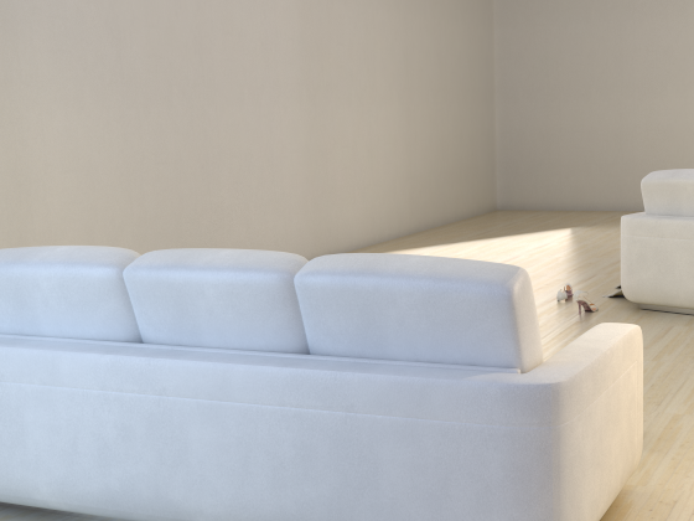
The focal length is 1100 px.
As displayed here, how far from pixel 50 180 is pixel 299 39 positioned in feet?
10.4

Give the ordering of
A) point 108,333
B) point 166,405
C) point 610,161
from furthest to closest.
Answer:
point 610,161 > point 108,333 > point 166,405

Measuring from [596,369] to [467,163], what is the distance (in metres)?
9.87

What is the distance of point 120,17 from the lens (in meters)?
7.13

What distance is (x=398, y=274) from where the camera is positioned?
2888mm

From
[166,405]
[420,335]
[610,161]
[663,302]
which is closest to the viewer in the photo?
[420,335]

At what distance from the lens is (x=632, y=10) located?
41.1 ft

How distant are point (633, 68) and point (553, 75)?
972 millimetres

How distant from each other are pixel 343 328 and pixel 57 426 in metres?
0.99

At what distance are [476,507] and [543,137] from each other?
10.9 meters

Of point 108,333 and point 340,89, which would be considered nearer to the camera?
point 108,333

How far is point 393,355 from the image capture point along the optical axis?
297 centimetres

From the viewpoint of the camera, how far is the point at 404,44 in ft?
36.1

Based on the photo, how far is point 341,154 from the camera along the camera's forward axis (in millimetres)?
9853

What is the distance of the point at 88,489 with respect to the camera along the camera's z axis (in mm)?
3362

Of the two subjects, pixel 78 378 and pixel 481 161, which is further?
pixel 481 161

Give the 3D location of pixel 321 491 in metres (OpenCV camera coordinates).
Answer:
(-0.07, 0.63, 2.98)

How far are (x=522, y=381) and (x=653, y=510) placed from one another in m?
0.94

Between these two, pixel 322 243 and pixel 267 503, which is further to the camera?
pixel 322 243

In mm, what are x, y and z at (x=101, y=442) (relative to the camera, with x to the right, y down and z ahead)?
(-726, 539, 3311)

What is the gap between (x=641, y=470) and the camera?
3697 millimetres

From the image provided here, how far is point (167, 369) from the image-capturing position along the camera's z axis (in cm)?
316

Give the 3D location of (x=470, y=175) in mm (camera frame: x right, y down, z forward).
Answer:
(1436, -987, 12733)
